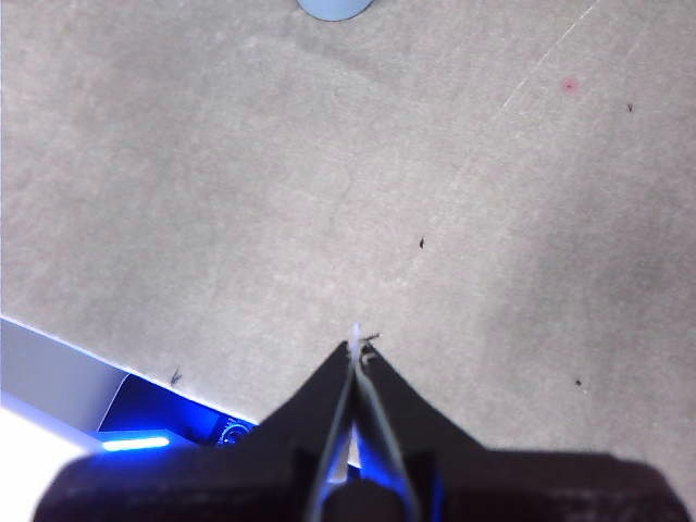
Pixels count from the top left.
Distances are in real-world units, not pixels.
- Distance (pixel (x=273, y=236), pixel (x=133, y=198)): 10 centimeters
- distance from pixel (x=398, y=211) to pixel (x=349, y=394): 20 centimeters
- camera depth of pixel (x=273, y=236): 30 centimeters
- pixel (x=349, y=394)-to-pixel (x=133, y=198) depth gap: 20 centimeters
